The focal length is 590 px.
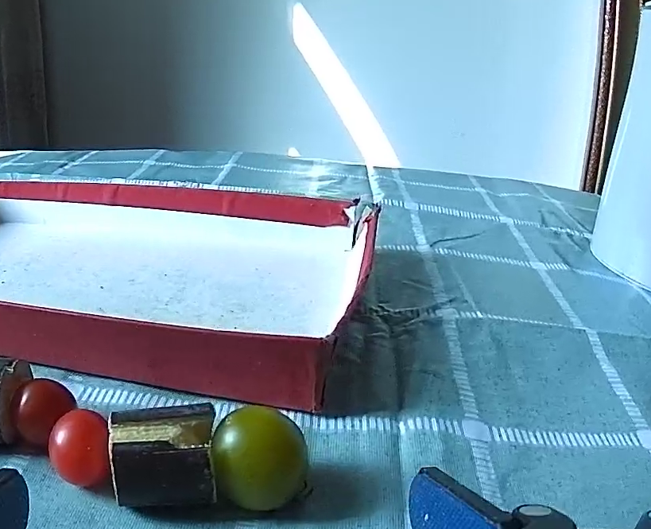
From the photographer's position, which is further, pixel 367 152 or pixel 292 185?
pixel 367 152

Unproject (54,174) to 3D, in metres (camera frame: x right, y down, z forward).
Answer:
(-0.278, -0.100, 0.572)

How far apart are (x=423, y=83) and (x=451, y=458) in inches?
38.15

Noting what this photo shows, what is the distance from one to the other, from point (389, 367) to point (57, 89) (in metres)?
1.31

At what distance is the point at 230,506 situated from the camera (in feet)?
0.62

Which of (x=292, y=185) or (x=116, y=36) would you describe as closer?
(x=292, y=185)

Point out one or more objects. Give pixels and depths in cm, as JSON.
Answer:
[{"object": "red tray", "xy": [99, 329], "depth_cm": 23.4}]

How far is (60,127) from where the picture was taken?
1334 millimetres

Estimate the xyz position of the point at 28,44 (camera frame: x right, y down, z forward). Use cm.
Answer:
(-68.5, -55.3, 123.8)

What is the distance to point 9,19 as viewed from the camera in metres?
1.19

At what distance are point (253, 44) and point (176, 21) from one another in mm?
187

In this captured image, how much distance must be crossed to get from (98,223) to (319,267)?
0.561 ft

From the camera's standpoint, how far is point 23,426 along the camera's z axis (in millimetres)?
193

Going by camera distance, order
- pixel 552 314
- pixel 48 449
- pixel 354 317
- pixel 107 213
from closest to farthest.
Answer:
pixel 48 449 → pixel 354 317 → pixel 552 314 → pixel 107 213

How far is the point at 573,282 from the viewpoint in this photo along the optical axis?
0.41 meters

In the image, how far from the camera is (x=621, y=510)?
0.653 feet

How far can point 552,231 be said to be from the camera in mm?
520

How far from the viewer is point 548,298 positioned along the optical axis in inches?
14.92
